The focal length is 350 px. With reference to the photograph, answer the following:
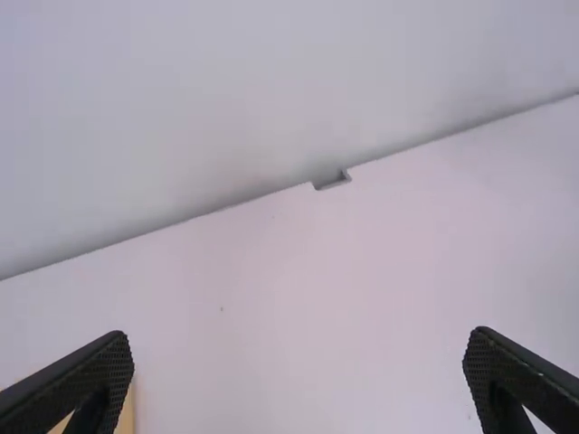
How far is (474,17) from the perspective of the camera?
525 millimetres

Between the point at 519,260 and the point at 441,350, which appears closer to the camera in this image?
the point at 441,350

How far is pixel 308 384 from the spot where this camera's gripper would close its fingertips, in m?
0.330

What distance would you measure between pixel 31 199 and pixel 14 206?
0.024 meters

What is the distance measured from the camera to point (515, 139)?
63.2cm

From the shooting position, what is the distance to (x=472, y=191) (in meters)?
0.559

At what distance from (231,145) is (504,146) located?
47.7cm

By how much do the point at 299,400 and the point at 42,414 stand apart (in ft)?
1.176

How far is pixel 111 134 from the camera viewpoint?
1.514 ft

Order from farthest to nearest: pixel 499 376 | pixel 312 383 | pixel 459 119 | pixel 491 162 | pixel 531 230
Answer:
pixel 459 119 → pixel 491 162 → pixel 531 230 → pixel 312 383 → pixel 499 376

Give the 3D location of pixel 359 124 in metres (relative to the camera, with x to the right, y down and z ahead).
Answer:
(0.104, -0.161, 0.592)

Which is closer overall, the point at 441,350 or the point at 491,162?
the point at 441,350

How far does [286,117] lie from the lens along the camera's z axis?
0.536 meters

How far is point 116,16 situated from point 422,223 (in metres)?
0.467

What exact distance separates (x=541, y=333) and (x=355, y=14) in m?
0.455

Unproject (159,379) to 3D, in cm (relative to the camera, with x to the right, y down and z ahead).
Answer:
(-16.1, 18.6, 41.0)

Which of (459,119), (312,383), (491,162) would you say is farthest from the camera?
(459,119)

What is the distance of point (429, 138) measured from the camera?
2.202 feet

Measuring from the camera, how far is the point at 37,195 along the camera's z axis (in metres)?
0.484

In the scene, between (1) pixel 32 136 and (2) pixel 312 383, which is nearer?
(2) pixel 312 383

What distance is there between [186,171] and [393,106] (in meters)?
0.352

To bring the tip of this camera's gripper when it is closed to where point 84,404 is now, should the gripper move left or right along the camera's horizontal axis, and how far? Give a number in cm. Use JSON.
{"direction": "left", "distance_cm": 4.9}

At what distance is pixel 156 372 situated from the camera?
1.361 feet

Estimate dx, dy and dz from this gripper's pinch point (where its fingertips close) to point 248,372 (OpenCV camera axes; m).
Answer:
(-0.057, 0.140, 0.310)

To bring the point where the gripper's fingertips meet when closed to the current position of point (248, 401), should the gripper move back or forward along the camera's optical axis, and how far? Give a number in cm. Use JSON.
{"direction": "forward", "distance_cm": 28.9}

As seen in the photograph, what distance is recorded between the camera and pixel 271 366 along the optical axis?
1.336 feet

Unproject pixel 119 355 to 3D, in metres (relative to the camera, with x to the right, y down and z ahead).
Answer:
(-0.045, 0.034, 0.089)
